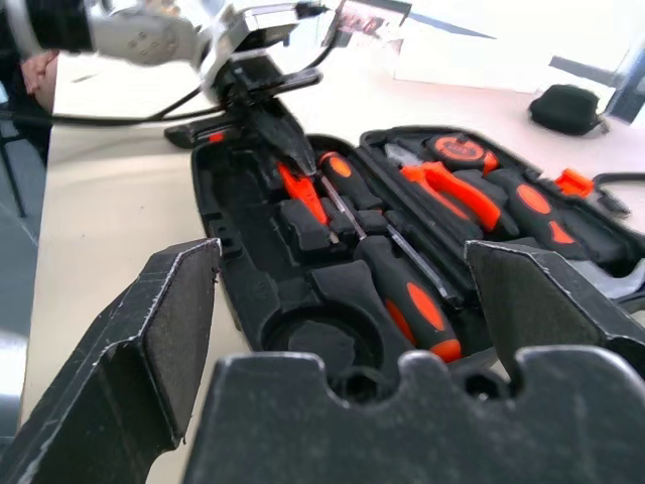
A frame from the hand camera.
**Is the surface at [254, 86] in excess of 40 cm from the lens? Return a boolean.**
False

